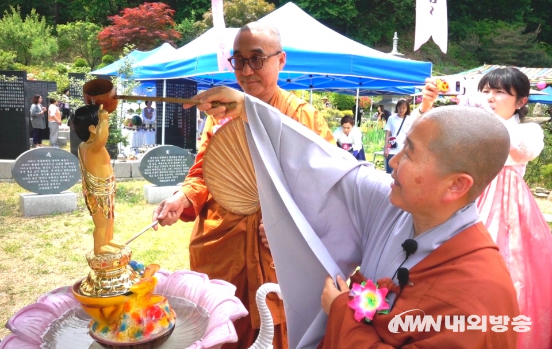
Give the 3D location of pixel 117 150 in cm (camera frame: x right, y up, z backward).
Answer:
(-330, 50, -909)

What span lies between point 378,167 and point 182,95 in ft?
18.0

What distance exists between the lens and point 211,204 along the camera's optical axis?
2109 millimetres

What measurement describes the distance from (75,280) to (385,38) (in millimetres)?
31194

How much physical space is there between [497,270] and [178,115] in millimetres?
11565

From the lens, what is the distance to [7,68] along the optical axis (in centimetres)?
1684

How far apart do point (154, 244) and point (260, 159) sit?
4167 millimetres

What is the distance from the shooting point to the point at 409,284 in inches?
47.7

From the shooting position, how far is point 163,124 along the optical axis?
1095cm

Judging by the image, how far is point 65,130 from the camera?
50.7 ft

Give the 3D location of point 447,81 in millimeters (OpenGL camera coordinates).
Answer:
(980, 533, -2492)

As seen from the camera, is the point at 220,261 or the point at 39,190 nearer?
the point at 220,261

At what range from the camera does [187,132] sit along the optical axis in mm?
12328

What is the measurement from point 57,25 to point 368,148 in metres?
22.1

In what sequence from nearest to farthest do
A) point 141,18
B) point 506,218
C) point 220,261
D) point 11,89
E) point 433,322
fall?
point 433,322
point 220,261
point 506,218
point 11,89
point 141,18

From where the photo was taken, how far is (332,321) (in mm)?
1297

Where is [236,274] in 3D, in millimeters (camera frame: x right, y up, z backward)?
(-183, -467, -2033)

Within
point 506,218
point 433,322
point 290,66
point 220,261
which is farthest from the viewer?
point 290,66

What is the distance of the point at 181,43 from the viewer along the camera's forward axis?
2542cm

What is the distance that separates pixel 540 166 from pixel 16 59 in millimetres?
23409

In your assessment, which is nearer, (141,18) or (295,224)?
(295,224)

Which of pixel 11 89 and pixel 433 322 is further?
pixel 11 89

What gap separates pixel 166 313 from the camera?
135 centimetres
